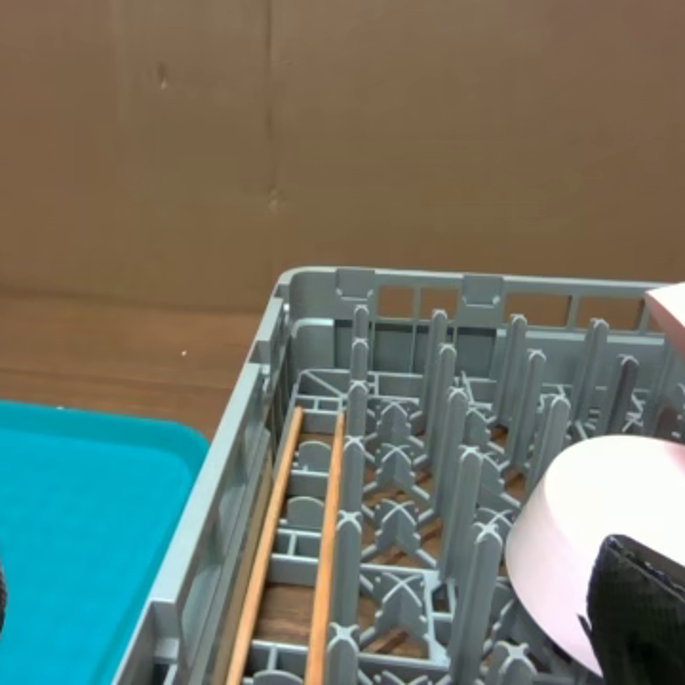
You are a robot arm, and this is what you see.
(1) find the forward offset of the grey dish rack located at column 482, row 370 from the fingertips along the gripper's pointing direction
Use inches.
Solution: 14.2 inches
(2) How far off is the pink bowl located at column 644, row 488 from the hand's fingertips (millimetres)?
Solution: 215 millimetres
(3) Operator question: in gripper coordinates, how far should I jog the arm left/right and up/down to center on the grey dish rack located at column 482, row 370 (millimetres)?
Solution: Right 146 millimetres, then down 151 millimetres
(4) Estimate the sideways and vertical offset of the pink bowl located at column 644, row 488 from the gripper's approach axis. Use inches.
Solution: Right 5.6 inches, then down 3.5 inches
